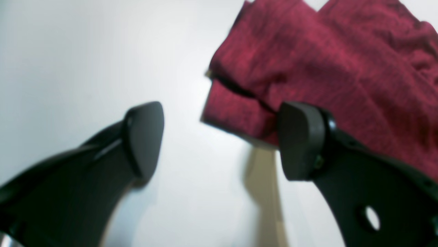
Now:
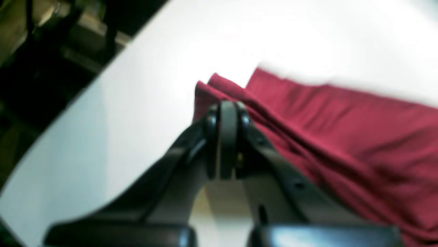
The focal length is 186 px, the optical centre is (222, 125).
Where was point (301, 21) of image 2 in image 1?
out of view
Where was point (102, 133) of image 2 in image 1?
out of view
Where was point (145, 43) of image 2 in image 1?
out of view
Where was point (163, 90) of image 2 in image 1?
[16, 51]
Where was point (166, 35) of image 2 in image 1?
out of view
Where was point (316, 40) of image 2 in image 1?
out of view
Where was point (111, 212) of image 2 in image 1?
on the gripper
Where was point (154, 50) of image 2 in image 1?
out of view
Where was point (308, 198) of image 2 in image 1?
on the gripper
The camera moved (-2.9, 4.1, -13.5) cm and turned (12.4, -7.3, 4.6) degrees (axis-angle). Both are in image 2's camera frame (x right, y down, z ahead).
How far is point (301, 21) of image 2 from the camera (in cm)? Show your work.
In image 1: out of view, so can't triangulate
Estimated depth: about 33.9 cm
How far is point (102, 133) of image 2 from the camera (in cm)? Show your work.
In image 1: out of view, so can't triangulate
Estimated depth: about 24.0 cm
